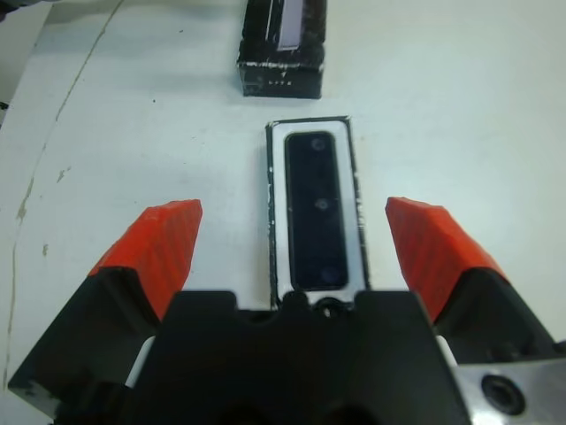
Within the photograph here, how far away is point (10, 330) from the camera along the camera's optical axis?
13.8 cm

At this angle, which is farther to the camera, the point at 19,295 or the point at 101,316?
the point at 19,295

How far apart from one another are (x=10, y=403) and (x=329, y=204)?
19.3 centimetres

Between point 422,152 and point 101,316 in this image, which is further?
point 422,152

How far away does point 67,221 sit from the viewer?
0.156 metres

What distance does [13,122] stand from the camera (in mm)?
176

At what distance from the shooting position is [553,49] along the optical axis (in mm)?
187

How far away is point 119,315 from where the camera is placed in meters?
0.072

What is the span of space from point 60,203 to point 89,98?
0.256 feet

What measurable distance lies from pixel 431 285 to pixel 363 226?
0.051 meters

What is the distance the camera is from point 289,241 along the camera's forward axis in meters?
0.133

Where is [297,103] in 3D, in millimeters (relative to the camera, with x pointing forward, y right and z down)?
(176, 4, -84)

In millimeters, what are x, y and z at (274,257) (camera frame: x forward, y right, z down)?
(132, -8, 14)

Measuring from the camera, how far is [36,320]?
5.51 inches

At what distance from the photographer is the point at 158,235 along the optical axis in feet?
0.280

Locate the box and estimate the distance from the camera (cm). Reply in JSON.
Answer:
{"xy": [276, 217], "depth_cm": 13.6}

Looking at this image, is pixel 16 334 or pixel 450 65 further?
pixel 450 65

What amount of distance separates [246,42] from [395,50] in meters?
0.107
